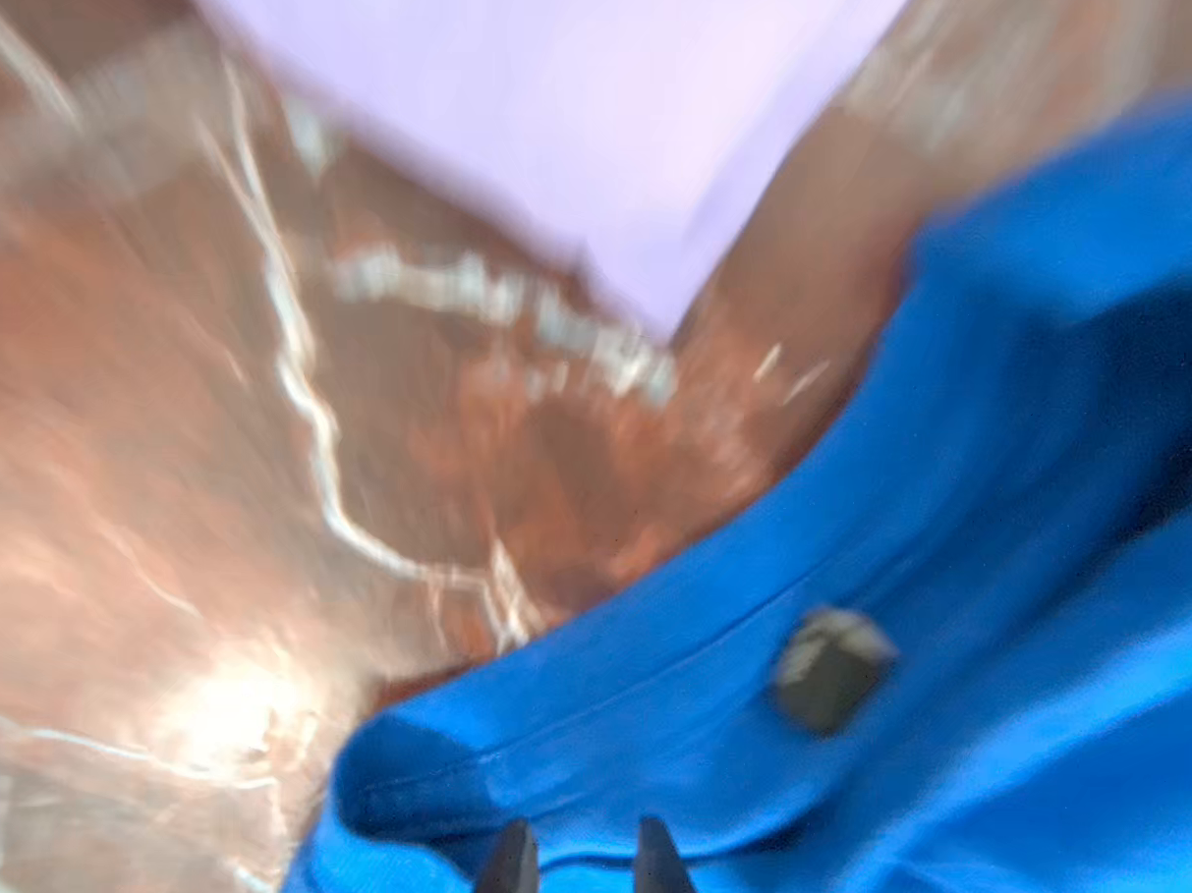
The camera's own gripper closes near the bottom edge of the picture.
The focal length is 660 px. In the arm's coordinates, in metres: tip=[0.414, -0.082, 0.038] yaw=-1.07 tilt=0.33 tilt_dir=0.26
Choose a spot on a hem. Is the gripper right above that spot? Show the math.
Hem: pixel (643, 639)
Going straight down, the gripper lands at: (566, 774)
Error right in the image ≈ 0.013 m
Error up in the image ≈ 0.022 m
Image right, in the arm's axes = (cos(yaw), sin(yaw)) = (cos(-1.07), sin(-1.07)) = (0.480, -0.877)
Image up, in the arm's axes = (-sin(yaw), cos(yaw)) = (0.877, 0.480)
Move = error right · image right + error up · image up = 0.013 · (0.480, -0.877) + 0.022 · (0.877, 0.480) = (0.026, -0.001) m
Goal = tip + move = (0.414, -0.082) + (0.026, -0.001) = (0.440, -0.083) m
Length of the move = √(0.026² + (-0.001)²) = 0.026 m
Lined up (within 0.02 m)? 0.026 ≥ 0.02, so no
